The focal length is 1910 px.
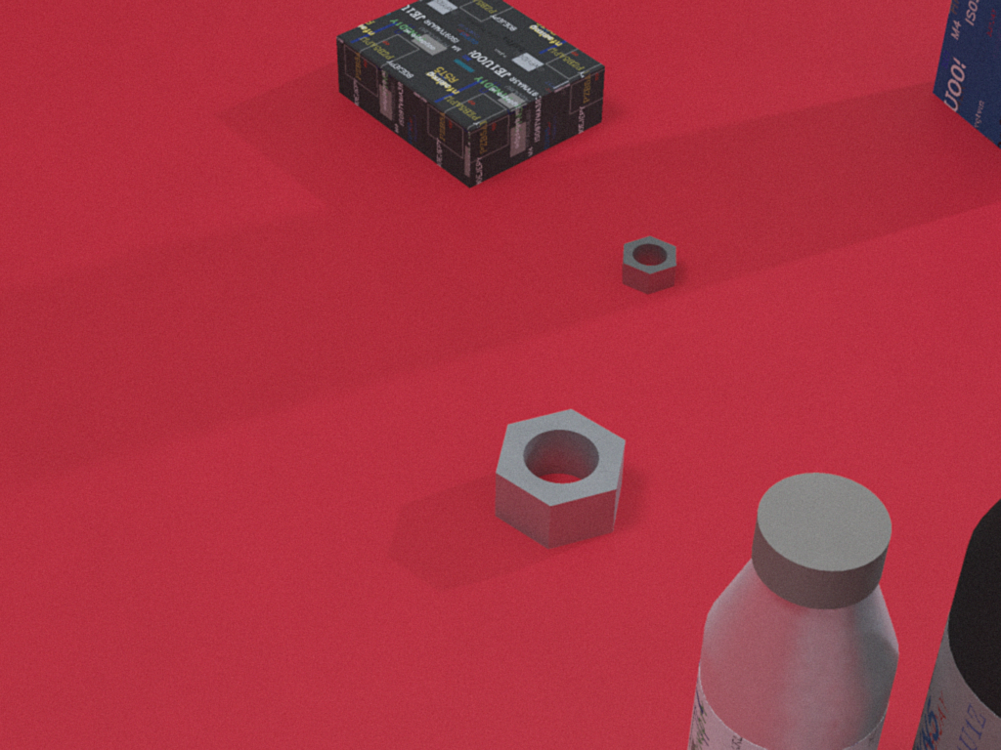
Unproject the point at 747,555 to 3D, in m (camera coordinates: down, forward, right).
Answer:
(0.057, 0.607, 0.079)

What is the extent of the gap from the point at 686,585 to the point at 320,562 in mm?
116

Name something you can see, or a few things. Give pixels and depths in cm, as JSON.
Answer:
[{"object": "bottle", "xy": [802, 627], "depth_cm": 43.1}, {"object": "nut", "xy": [552, 502], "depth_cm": 59.4}]

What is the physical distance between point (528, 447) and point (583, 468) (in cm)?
2.2

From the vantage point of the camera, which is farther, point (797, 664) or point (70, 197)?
point (70, 197)

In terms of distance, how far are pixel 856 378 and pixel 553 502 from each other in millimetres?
137

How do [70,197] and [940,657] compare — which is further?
[70,197]

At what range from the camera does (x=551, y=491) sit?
598mm

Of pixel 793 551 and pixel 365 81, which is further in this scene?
pixel 365 81

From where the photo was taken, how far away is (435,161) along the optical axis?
2.477 ft

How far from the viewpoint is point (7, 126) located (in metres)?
0.771

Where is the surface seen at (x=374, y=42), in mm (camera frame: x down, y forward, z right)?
(-134, 768, -51)

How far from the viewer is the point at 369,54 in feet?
2.498

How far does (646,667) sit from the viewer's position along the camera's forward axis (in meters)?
0.573

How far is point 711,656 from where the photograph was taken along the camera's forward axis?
452mm

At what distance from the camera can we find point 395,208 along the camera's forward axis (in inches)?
28.94

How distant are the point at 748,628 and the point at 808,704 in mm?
22

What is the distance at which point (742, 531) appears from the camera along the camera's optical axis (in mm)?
614
